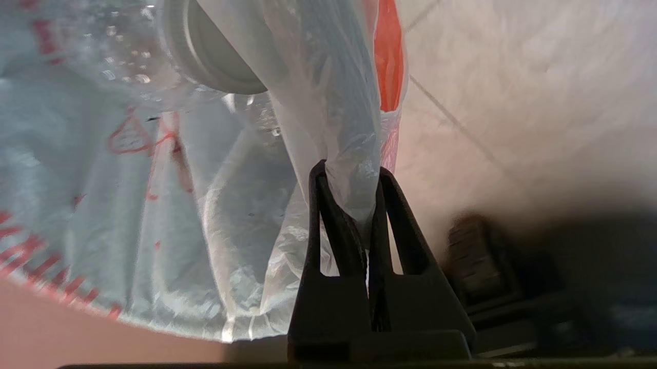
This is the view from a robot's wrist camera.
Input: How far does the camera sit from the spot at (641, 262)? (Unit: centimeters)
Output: About 40.5 cm.
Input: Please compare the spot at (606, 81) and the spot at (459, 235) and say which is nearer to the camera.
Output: The spot at (606, 81).
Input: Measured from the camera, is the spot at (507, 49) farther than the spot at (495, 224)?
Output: No.
